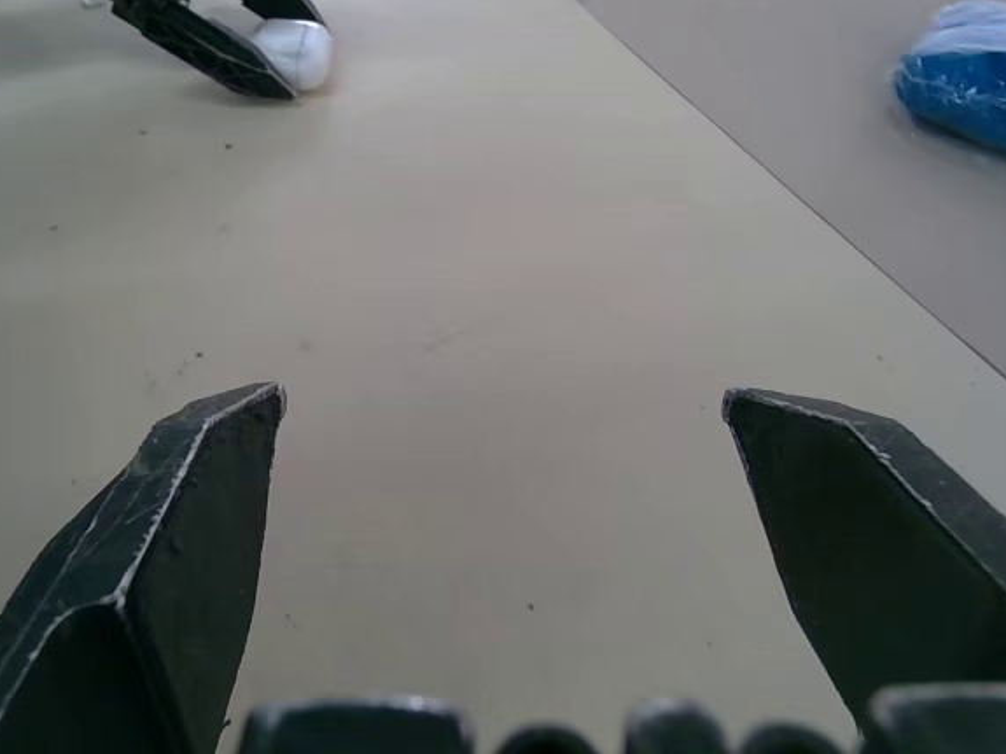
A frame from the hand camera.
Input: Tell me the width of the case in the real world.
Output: 43 millimeters
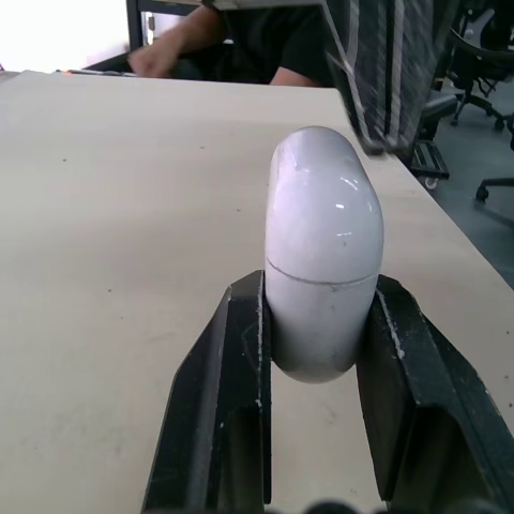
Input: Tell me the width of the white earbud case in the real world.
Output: 20 millimeters
